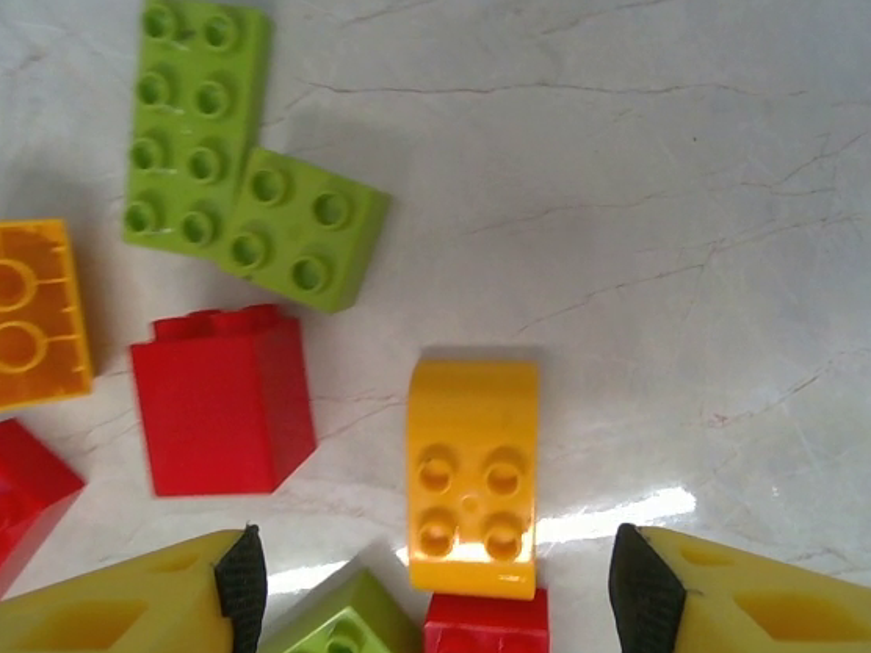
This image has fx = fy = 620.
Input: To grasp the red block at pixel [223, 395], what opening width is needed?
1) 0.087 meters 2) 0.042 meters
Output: 2) 0.042 meters
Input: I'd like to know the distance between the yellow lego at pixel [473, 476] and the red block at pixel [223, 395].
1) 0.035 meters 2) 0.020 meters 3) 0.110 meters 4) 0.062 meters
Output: 4) 0.062 meters
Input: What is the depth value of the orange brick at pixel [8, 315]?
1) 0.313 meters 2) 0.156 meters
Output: 2) 0.156 meters
